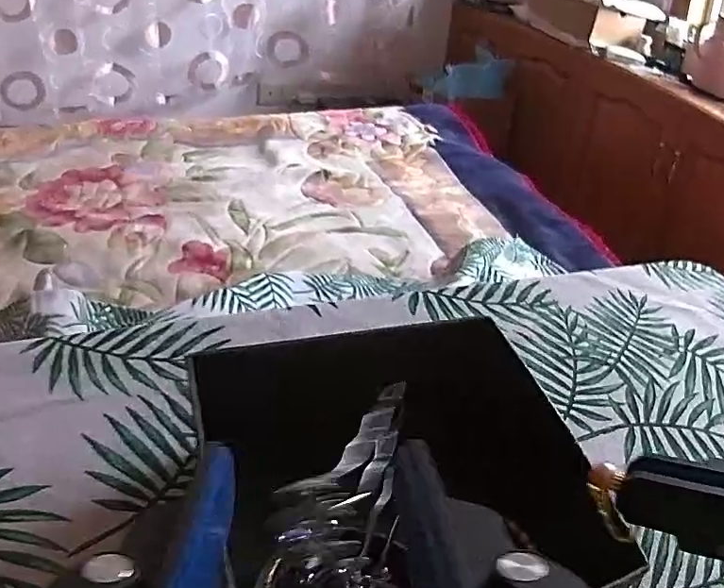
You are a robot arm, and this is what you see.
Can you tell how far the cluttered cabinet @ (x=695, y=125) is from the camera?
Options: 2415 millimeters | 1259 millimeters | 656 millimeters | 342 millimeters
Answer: 1259 millimeters
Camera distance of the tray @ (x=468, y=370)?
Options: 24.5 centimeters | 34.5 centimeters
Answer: 24.5 centimeters
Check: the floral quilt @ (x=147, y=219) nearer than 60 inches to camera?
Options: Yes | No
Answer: Yes
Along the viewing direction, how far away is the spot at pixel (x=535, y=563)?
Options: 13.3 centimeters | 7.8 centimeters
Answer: 7.8 centimeters
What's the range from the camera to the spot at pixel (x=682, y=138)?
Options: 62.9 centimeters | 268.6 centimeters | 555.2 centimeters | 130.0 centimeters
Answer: 130.0 centimeters
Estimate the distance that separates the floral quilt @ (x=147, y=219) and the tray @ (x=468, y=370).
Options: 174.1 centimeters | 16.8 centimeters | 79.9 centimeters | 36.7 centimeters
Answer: 79.9 centimeters
